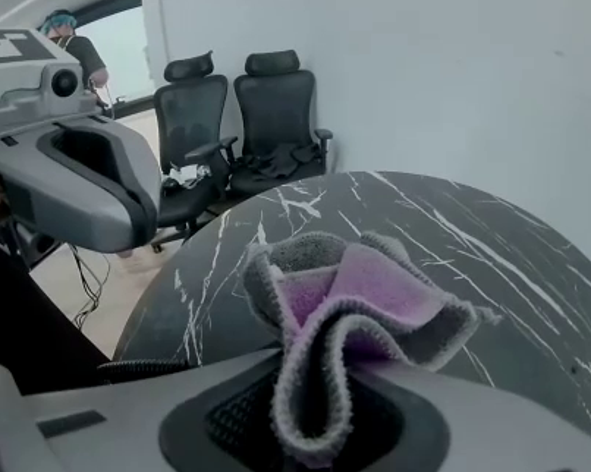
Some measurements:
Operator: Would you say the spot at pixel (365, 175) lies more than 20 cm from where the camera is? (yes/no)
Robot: Yes.
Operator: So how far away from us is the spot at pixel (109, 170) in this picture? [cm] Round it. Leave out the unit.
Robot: 10
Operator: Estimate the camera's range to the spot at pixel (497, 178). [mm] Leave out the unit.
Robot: 436
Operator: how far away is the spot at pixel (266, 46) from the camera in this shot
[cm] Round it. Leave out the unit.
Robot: 122
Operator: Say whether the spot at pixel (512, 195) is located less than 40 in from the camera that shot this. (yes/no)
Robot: Yes.
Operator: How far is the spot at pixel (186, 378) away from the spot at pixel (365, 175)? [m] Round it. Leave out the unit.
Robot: 0.52
